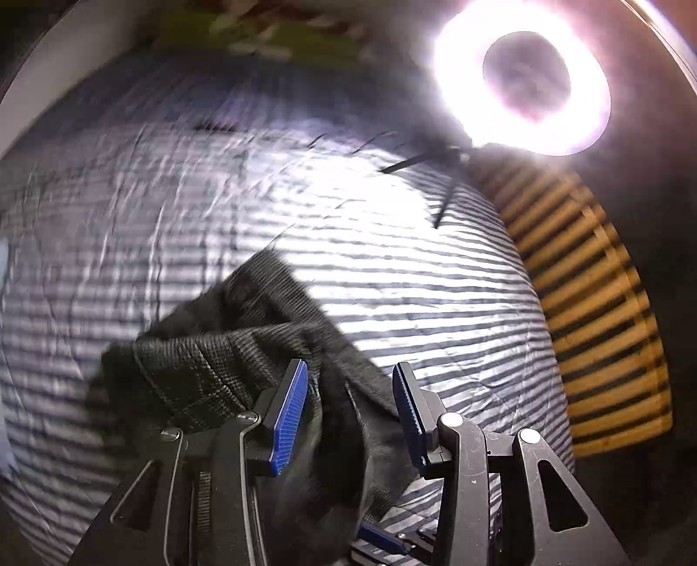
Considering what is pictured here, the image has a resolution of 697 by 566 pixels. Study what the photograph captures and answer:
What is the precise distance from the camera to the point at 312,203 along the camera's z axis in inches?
16.61

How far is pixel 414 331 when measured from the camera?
390 millimetres

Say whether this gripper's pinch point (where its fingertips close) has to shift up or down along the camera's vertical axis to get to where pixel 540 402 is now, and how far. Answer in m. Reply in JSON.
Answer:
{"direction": "down", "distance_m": 0.207}

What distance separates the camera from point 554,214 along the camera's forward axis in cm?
52.7

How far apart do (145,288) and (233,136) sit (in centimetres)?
35.7

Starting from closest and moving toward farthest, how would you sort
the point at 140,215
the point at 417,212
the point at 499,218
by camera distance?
the point at 140,215, the point at 417,212, the point at 499,218

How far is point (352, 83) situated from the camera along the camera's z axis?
0.825 metres

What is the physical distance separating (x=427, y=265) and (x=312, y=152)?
1.065 ft

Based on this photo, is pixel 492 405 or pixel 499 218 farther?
pixel 499 218

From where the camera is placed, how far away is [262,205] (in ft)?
1.250

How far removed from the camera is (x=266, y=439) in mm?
62

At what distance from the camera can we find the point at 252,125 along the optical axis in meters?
0.470

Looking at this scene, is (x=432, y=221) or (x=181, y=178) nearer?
(x=181, y=178)

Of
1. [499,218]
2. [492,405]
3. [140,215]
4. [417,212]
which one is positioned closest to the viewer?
[140,215]

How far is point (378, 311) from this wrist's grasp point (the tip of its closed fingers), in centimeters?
25.1

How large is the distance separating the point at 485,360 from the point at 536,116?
43.3 centimetres

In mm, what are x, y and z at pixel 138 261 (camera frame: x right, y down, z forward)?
(-279, -44, 265)

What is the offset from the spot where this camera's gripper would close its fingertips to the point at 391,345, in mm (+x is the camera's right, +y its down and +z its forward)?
(55, 35, 233)

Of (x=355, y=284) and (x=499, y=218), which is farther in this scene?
(x=499, y=218)

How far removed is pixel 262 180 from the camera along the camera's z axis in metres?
0.404

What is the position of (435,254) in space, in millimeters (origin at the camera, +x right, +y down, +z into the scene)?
(160, -77, 492)

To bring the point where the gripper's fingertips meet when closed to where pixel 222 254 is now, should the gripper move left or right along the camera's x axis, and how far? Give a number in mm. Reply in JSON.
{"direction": "left", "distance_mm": 170}

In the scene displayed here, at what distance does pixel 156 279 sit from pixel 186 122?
0.393m

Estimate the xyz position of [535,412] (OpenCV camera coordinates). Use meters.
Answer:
(0.393, 0.254, 0.432)

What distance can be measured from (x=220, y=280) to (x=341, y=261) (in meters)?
0.175

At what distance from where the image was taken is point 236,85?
54.2 cm

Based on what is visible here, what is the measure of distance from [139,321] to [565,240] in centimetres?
84.7
